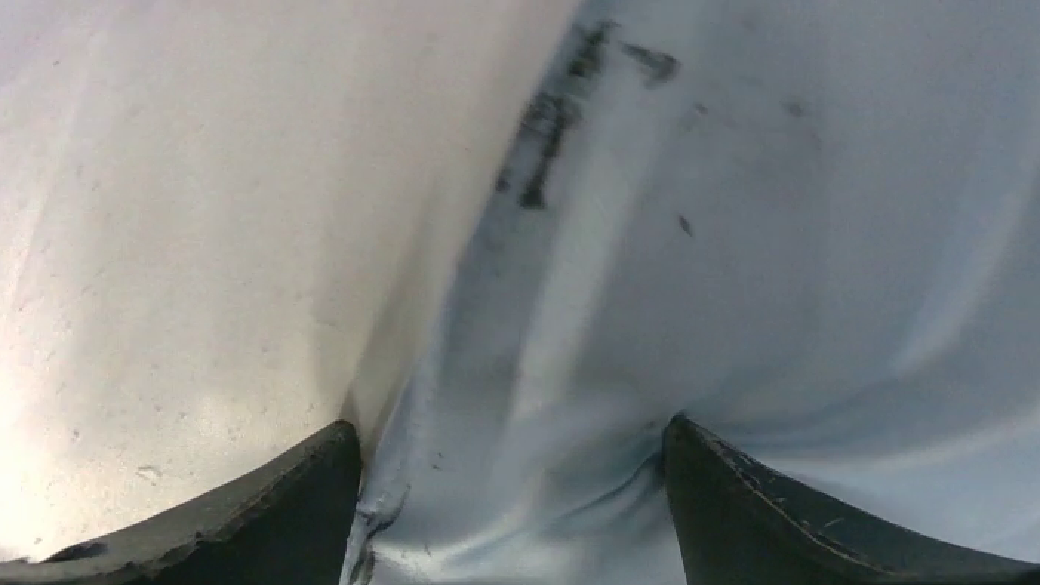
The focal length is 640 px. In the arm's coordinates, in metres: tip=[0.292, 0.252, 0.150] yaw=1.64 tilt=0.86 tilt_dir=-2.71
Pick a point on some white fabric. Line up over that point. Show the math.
White fabric: pixel (818, 262)
Going straight down, the gripper lands at: (509, 432)
Error right in the image ≈ 0.066 m
Error up in the image ≈ 0.039 m
Image right, in the arm's axes = (cos(yaw), sin(yaw)) = (cos(1.64), sin(1.64)) = (-0.069, 0.998)
Image up, in the arm's axes = (-sin(yaw), cos(yaw)) = (-0.998, -0.069)
Move = error right × image right + error up × image up = 0.066 × (-0.069, 0.998) + 0.039 × (-0.998, -0.069) = (-0.043, 0.063) m
Goal = tip + move = (0.292, 0.252) + (-0.043, 0.063) = (0.249, 0.315) m
Length of the move = √((-0.043)² + 0.063²) = 0.076 m
Lined up before moving (within 0.02 m)? 0.076 ≥ 0.02, so no
